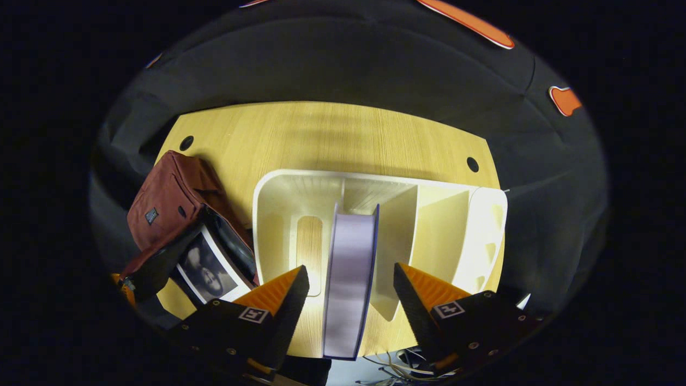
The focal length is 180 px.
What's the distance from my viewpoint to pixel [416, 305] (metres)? 0.081 meters
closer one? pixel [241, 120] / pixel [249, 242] pixel [249, 242]
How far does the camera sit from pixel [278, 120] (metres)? 0.386 meters
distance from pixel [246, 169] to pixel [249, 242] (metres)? 0.183 meters
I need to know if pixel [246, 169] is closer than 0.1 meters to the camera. no
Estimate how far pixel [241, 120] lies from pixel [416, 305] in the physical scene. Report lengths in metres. 0.533 meters
